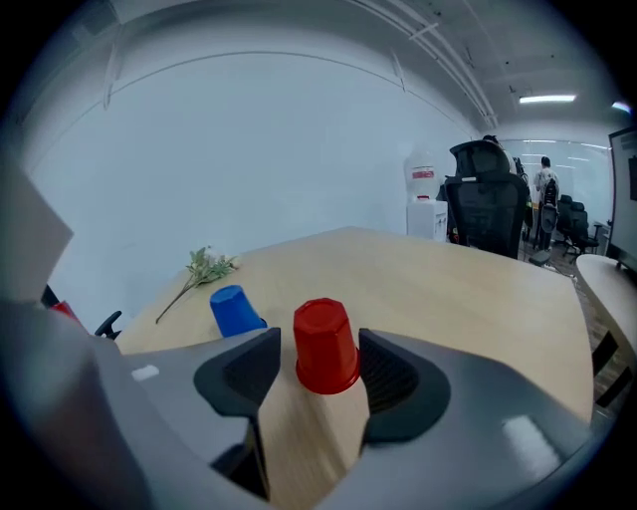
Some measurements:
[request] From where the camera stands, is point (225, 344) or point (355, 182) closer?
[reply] point (225, 344)
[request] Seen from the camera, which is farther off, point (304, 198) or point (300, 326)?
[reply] point (304, 198)
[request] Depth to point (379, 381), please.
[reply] 2.9 inches
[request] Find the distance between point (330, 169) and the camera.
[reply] 36.2 inches
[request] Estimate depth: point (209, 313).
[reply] 10.4 inches
